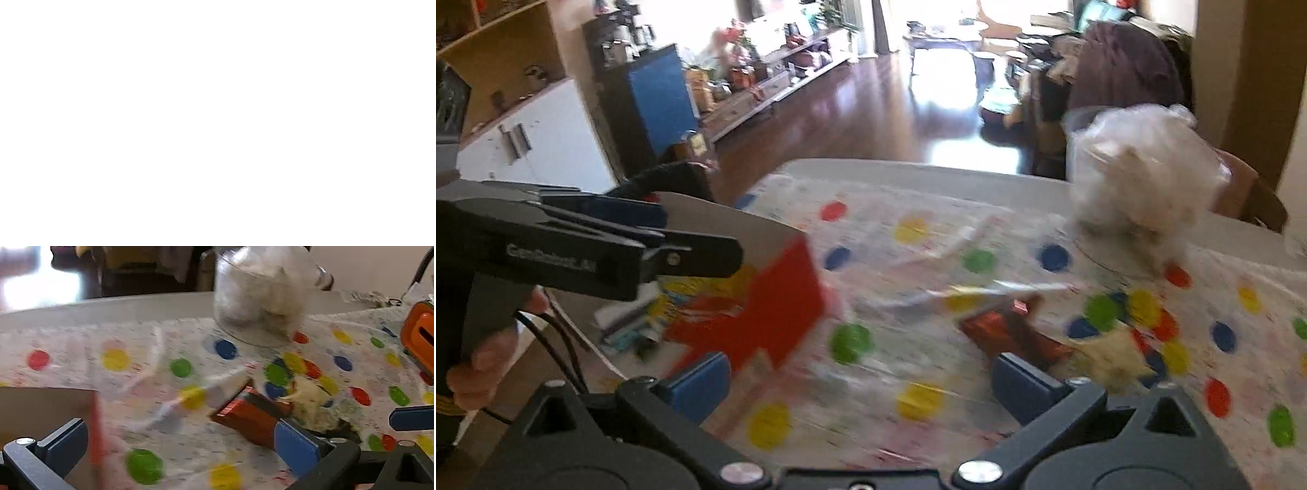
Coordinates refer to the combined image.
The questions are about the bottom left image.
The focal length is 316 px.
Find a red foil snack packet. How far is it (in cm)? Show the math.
Pixel: (250, 414)
Edge pixels: (240, 434), (263, 396)
Size in pixels = sqrt((263 - 240)**2 + (434 - 396)**2) = 44 px
True size ~ 6.0 cm
Distance from the camera = focal length * true size / size in pixels = 316 * 6.0 / 44 = 43.1 cm
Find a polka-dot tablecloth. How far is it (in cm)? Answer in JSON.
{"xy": [143, 361], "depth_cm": 51.2}
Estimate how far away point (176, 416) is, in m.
0.43
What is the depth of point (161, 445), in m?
0.39
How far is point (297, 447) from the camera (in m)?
0.11
